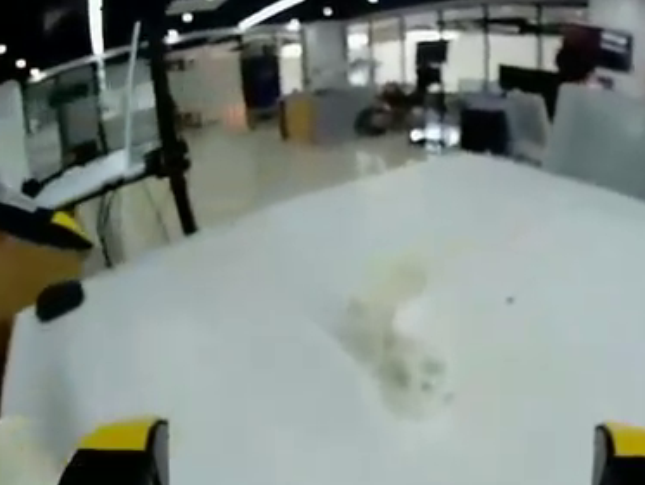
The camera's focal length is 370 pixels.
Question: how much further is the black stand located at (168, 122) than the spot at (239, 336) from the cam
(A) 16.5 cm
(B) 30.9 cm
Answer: B

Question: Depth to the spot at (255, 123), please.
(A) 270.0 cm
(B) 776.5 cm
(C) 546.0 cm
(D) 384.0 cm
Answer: C

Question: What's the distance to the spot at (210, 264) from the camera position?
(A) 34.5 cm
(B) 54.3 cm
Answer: B

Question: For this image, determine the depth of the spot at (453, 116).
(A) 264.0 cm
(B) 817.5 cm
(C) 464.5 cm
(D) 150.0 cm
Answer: C

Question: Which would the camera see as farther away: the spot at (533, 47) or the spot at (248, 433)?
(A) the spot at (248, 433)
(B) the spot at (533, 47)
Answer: B

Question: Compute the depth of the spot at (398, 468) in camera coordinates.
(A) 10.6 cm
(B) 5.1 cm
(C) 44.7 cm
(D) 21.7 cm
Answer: D

